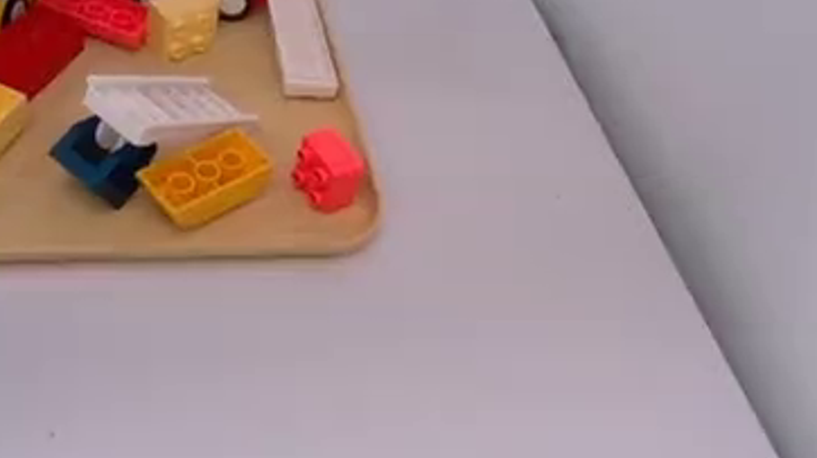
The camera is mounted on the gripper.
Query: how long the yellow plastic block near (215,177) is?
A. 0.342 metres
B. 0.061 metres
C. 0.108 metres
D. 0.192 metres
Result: B
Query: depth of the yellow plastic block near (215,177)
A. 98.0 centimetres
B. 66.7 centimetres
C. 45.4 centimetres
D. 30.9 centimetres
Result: C
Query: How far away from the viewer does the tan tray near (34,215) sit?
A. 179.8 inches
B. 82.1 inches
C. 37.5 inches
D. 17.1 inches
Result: D
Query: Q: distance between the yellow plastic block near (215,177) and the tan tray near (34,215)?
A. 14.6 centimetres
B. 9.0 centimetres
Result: B
